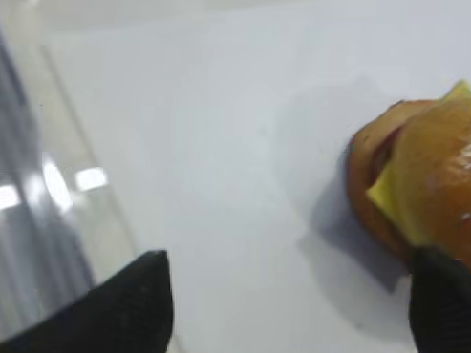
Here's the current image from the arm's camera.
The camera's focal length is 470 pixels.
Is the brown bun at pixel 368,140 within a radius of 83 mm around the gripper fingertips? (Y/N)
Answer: N
